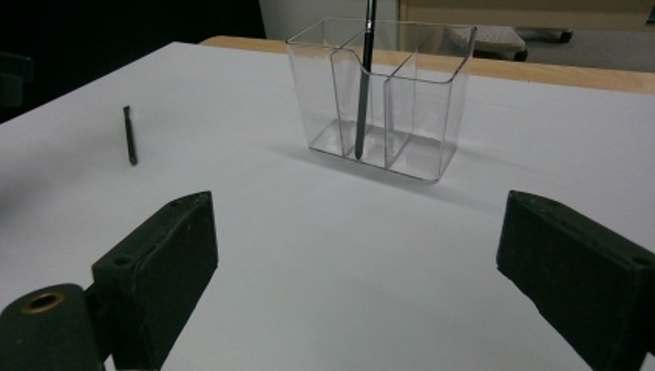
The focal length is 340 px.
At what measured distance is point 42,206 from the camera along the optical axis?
31.2cm

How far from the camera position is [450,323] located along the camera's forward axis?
184 mm

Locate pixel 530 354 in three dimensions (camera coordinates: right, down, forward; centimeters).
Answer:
(10.3, 8.5, 16.8)

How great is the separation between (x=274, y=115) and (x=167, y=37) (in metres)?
1.285

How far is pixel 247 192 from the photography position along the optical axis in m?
0.288

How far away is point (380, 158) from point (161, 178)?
207 mm

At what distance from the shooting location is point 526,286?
3.53 inches

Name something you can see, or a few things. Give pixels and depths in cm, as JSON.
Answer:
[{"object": "holder", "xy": [382, 96], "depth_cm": 23.7}]

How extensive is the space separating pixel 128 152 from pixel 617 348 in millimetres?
405

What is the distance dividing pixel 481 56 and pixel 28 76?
1.850 meters

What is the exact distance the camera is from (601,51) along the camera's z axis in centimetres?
160.9

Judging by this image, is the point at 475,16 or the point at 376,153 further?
the point at 475,16

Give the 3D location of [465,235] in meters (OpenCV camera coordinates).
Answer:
(0.094, 0.034, 0.225)

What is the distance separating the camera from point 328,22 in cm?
28.5

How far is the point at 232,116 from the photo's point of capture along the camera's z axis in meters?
0.392

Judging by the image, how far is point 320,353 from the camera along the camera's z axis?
18.2 cm

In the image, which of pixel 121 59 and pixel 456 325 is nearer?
pixel 456 325

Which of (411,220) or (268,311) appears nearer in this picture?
(268,311)
